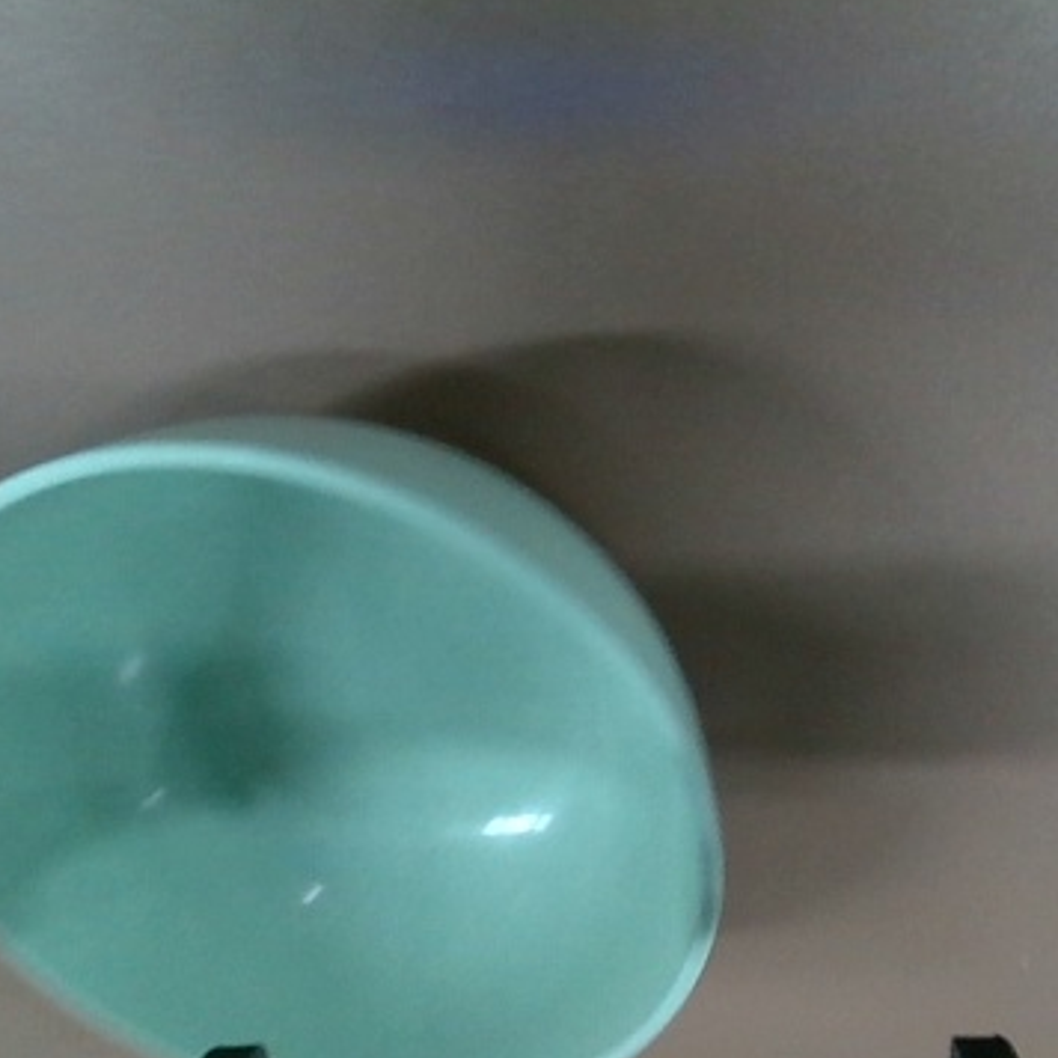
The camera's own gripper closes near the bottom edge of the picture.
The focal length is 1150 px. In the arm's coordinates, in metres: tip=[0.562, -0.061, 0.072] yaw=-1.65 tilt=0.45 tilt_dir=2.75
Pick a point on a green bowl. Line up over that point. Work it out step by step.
Green bowl: at (301, 762)
Spot straight below the gripper: (667, 824)
Offset right in the picture ≈ -0.077 m
Offset up in the picture ≈ -0.005 m, ignoring height (the point only appears above the landing spot because of the viewpoint)
Picture right, in the arm's axes = (cos(yaw), sin(yaw)) = (cos(-1.65), sin(-1.65)) = (-0.079, -0.997)
Picture up, in the arm's axes = (-sin(yaw), cos(yaw)) = (0.997, -0.079)
Move = offset right * picture right + offset up * picture up = -0.077 * (-0.079, -0.997) + (-0.005) * (0.997, -0.079) = (0.001, 0.077) m
Target = tip + move = (0.562, -0.061) + (0.001, 0.077) = (0.563, 0.016) m
Distance to move = sqrt(0.001^2 + 0.077^2) = 0.077 m
Already lined up (within 0.02 m)? 0.077 >= 0.02, so no
